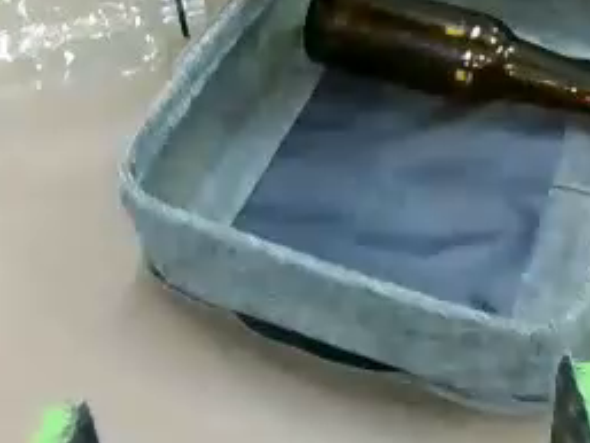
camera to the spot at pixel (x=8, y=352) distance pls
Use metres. 0.415 metres
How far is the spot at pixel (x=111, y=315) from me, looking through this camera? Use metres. 0.425 metres
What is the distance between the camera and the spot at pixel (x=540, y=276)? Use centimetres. 41.2 centimetres
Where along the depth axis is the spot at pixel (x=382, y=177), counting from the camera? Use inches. 18.2 inches
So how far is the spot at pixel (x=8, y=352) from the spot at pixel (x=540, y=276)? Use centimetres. 27.8 centimetres
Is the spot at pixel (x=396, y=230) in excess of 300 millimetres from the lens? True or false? true
